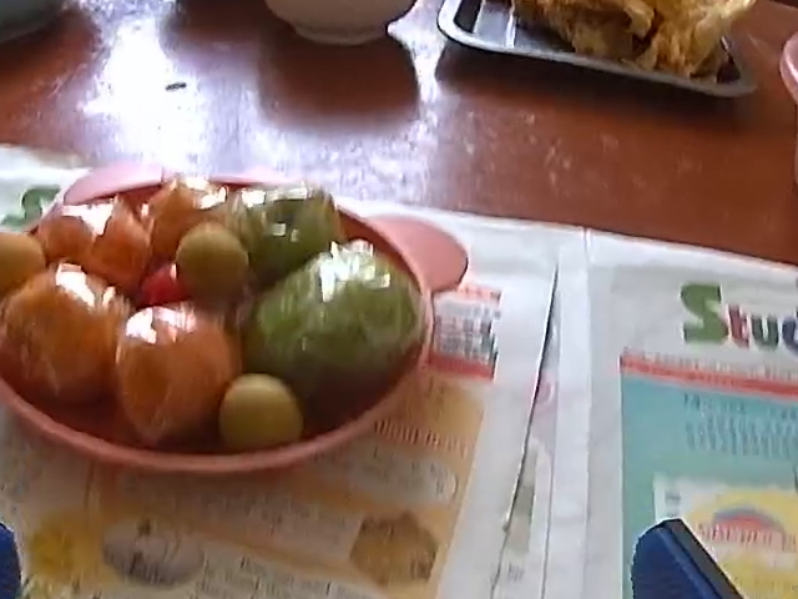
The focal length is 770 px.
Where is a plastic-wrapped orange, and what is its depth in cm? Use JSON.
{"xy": [59, 323], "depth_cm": 21.9}
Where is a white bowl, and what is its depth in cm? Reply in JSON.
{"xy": [336, 9], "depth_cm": 42.9}
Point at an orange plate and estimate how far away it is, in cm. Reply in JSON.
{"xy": [412, 245], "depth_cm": 26.8}
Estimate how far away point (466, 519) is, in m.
0.213
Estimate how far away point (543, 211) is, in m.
0.328
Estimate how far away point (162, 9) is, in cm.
52.2
